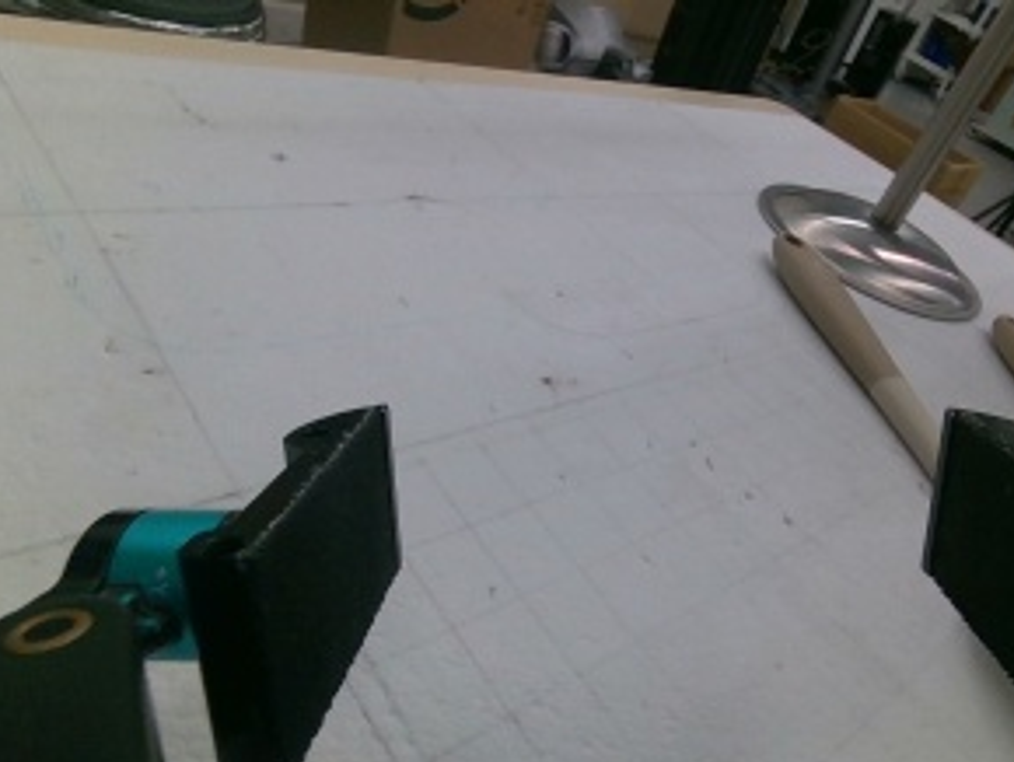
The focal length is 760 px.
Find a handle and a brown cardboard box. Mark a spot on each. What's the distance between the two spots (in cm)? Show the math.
Handle: at (809, 277), depth: about 36.0 cm
Brown cardboard box: at (484, 47), depth: about 185.0 cm
Gap across the image: about 91.8 cm
Depth gap = 185.0 - 36.0 = 149.0 cm
Distance = sqrt(gap across the image^2 + depth gap^2) = sqrt(91.8^2 + 149.0^2) = 175.0 cm
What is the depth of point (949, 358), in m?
0.38
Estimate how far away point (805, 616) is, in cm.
21.2
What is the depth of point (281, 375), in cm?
21.4
